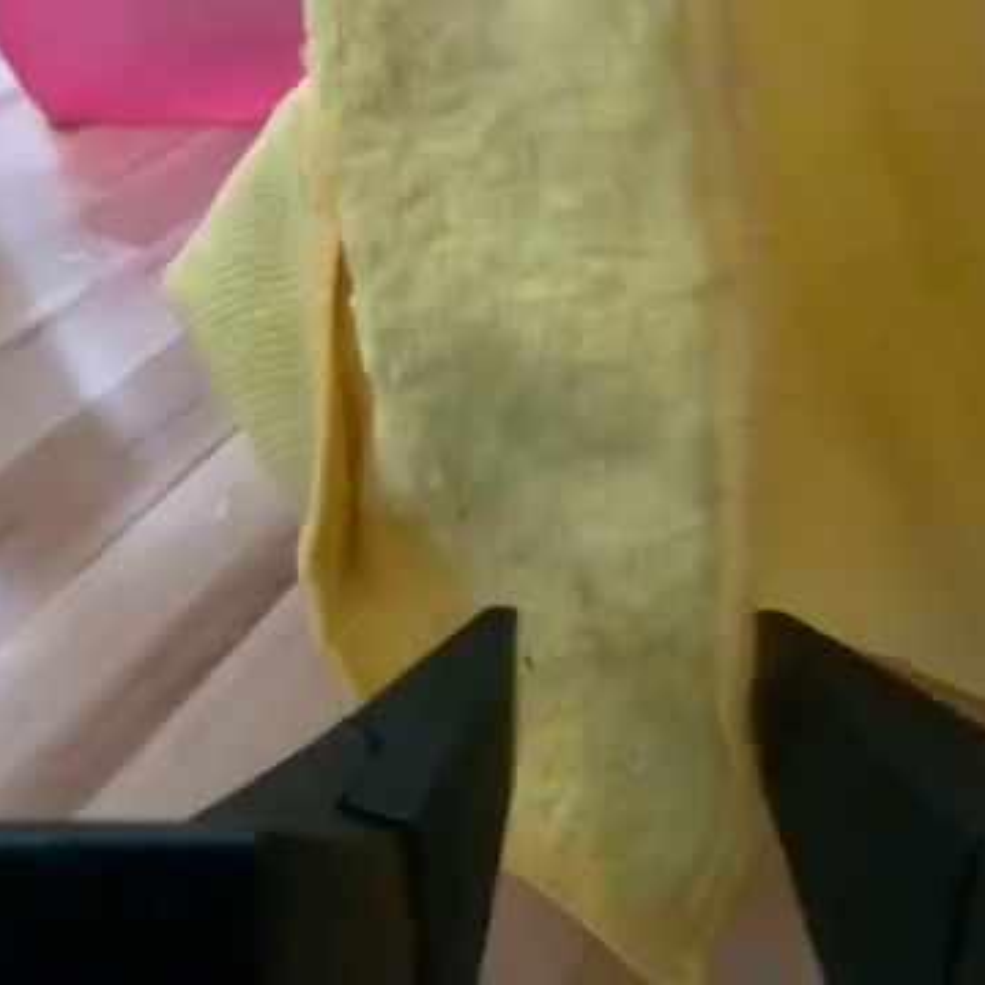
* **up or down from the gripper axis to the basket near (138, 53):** Up.
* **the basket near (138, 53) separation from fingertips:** 0.319 m.
